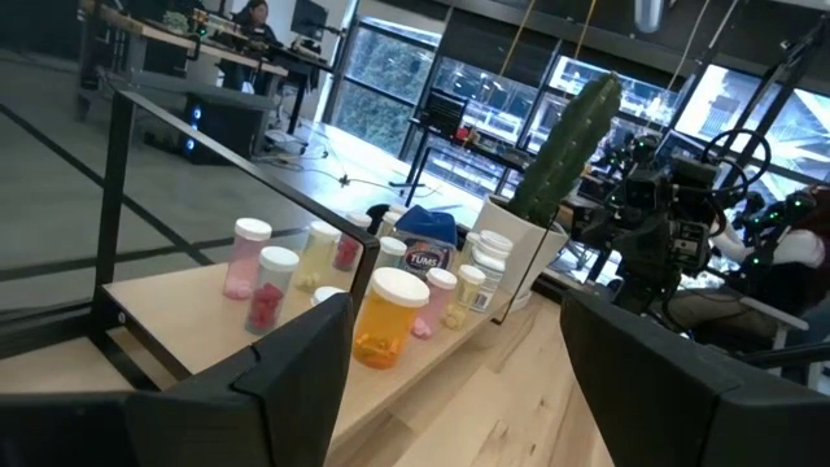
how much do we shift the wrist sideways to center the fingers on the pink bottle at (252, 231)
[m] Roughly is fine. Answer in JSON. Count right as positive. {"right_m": -0.14}
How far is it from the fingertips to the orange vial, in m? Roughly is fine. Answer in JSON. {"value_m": 0.19}
